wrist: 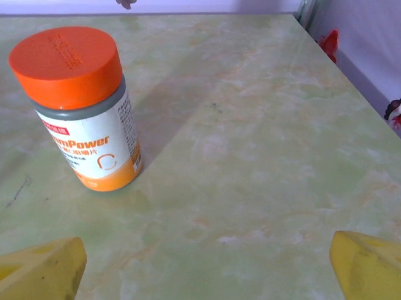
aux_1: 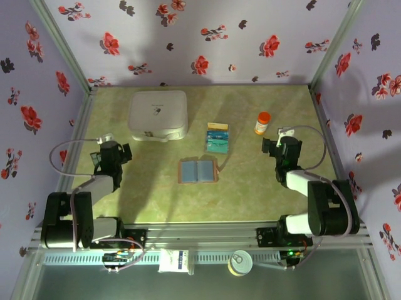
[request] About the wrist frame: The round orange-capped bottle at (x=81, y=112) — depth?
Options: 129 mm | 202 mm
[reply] 129 mm
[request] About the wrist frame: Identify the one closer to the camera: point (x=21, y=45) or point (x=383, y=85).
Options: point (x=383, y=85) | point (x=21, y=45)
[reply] point (x=21, y=45)
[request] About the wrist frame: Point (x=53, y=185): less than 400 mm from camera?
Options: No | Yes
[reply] Yes
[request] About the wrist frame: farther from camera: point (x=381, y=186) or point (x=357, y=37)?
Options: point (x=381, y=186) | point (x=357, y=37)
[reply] point (x=357, y=37)
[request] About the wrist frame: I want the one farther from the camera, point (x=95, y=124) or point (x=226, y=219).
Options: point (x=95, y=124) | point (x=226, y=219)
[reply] point (x=226, y=219)
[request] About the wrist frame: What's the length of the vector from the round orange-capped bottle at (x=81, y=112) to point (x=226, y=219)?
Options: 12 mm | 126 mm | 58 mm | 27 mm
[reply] 126 mm
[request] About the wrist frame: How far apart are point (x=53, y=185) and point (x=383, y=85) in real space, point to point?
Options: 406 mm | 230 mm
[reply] 406 mm
